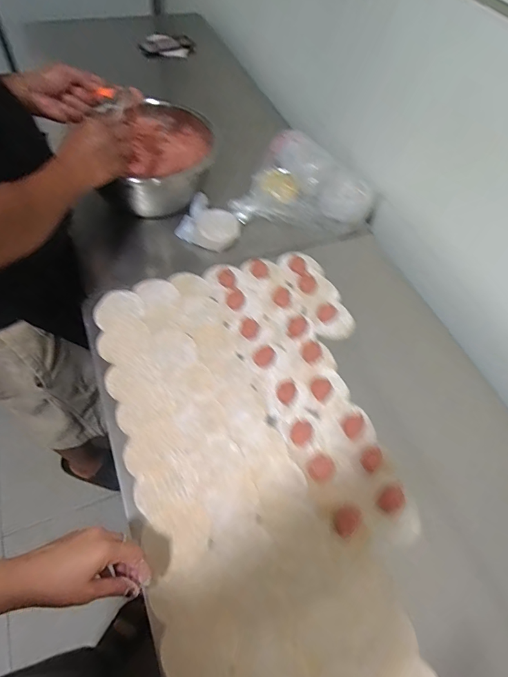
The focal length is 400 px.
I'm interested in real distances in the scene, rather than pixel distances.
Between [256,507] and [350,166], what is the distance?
68.2cm

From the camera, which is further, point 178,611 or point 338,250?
point 338,250

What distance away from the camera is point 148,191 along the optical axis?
2.595 ft

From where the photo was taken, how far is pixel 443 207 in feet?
2.644

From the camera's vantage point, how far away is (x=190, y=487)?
0.553 metres

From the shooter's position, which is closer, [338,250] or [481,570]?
[481,570]

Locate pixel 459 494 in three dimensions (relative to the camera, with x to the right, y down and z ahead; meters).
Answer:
(0.371, 0.280, 0.726)

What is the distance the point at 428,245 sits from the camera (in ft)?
2.739

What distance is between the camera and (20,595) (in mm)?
370

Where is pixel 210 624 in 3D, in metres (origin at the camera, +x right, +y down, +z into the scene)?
(-0.051, 0.335, 0.473)

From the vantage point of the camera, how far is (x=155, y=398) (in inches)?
24.31

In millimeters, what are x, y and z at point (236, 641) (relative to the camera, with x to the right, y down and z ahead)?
(-20, 349, 464)

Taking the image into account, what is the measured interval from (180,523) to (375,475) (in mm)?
277

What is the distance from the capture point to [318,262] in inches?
31.51

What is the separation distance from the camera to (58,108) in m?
0.723

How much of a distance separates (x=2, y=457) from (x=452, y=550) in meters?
1.430

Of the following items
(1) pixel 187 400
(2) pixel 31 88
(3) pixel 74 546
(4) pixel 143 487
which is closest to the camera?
(3) pixel 74 546

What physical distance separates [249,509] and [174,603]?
139 millimetres

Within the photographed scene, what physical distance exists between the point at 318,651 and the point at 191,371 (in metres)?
0.399

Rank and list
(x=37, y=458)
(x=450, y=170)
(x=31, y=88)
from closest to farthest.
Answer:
(x=31, y=88) < (x=450, y=170) < (x=37, y=458)

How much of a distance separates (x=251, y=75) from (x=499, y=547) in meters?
1.304

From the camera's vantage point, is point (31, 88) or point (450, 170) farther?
point (450, 170)

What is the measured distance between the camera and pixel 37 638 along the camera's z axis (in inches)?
38.60
